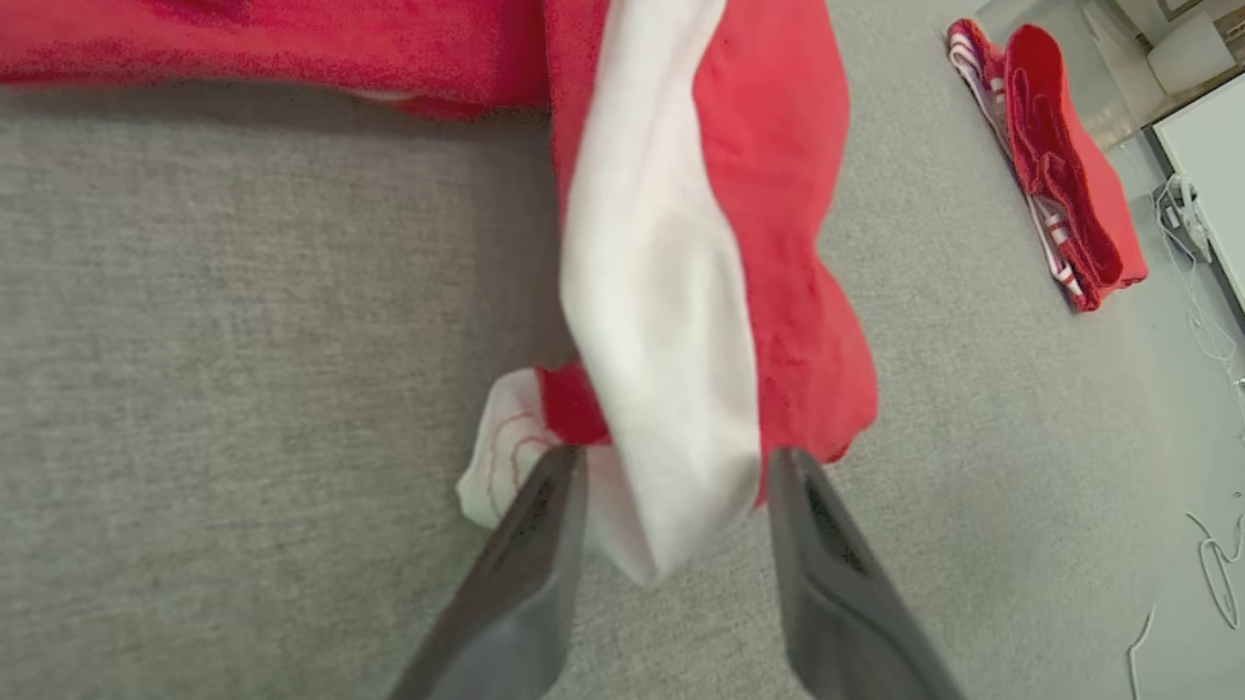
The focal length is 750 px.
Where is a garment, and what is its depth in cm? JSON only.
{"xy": [1018, 78], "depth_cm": 40.7}
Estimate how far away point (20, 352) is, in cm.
8.9
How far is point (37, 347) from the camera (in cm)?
9.0
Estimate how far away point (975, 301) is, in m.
0.307
